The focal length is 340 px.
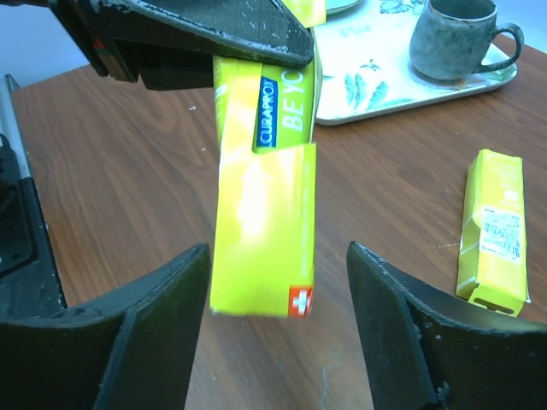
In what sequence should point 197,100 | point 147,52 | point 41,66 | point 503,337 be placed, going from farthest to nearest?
point 41,66, point 197,100, point 147,52, point 503,337

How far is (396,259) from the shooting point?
315 mm

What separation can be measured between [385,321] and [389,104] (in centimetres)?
39.8

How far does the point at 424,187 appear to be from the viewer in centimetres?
36.2

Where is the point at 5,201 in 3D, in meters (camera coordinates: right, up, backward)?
(-0.302, 0.010, -0.365)

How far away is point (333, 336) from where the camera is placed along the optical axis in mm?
278

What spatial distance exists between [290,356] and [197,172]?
0.23 m

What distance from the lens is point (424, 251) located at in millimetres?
318

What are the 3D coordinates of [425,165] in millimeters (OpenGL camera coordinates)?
(164, 51, -380)

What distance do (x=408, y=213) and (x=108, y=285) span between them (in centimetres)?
30.5

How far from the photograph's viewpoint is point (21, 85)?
55.6 centimetres

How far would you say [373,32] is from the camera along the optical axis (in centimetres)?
54.4

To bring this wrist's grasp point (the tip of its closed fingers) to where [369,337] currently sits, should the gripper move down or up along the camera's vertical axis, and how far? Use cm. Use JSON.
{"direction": "down", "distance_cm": 2.5}

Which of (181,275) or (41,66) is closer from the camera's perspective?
(181,275)

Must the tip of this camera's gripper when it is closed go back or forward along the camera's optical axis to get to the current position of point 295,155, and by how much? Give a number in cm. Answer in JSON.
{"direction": "back", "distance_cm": 2.7}

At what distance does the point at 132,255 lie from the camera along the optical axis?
0.34 meters

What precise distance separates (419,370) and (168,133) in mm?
430

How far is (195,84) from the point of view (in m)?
0.16

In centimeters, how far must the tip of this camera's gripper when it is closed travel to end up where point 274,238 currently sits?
3.2

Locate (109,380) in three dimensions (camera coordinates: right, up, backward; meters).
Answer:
(-0.034, -0.034, -0.065)

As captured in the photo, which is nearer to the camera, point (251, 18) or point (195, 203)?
point (251, 18)

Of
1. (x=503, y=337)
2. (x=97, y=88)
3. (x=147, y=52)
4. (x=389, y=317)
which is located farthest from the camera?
(x=97, y=88)

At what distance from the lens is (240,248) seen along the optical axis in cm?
11.9

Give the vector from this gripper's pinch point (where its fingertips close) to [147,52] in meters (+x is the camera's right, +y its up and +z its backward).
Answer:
(-0.060, 0.091, -0.004)

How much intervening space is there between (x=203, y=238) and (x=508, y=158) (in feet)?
1.04

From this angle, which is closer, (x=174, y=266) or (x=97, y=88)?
(x=174, y=266)

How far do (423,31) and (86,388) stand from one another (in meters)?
0.49
